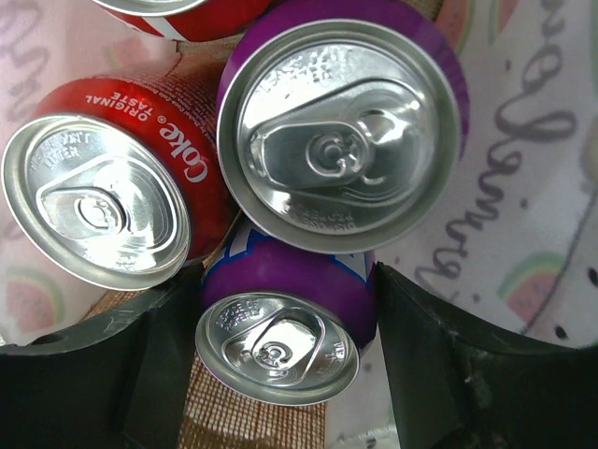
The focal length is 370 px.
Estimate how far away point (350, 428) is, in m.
0.127
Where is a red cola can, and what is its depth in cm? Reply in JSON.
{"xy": [113, 182], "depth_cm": 9.5}
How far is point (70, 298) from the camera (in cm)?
14.2
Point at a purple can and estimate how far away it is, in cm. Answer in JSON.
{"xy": [290, 318], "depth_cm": 11.0}
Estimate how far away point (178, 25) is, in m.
0.079
